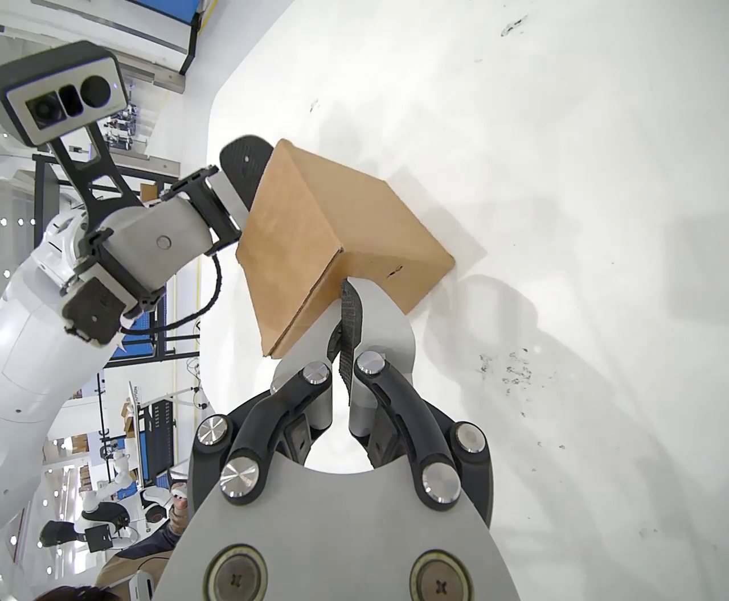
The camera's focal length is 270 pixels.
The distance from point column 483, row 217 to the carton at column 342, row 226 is 77 mm.
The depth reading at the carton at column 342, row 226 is 113 mm.
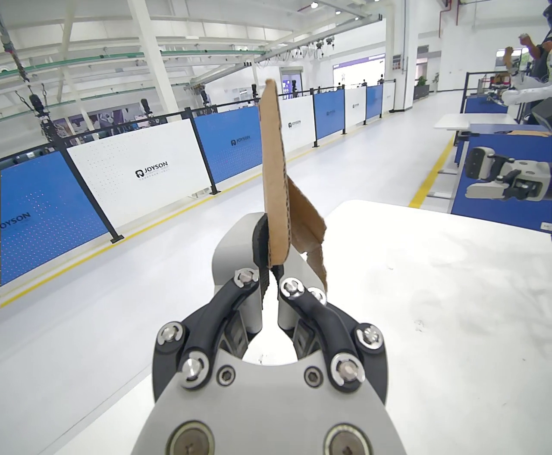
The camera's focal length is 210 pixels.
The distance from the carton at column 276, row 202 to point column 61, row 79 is 6481 mm.
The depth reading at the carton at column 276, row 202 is 113 mm.
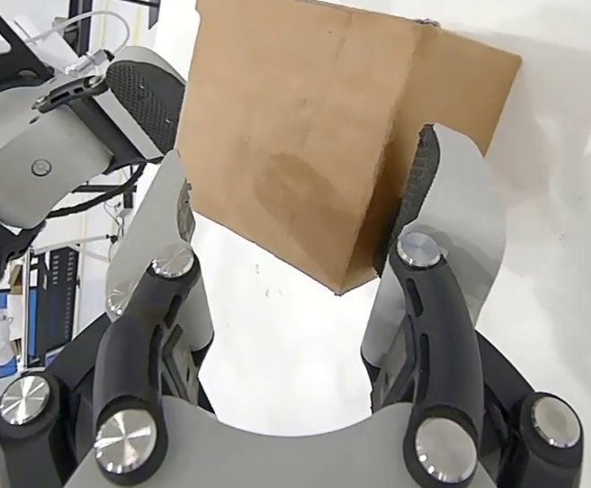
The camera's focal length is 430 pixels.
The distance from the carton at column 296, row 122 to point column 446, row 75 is 46 mm.
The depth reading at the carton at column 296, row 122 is 128 mm.
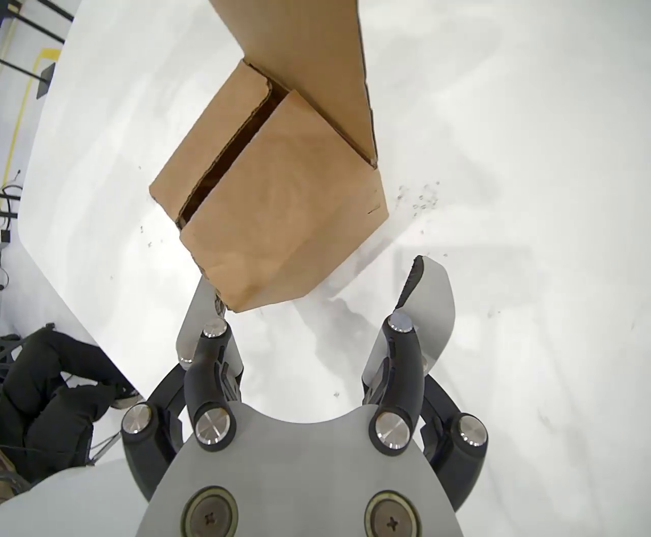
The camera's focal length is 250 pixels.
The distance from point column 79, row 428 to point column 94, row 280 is 933 mm.
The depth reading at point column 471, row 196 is 139 mm.
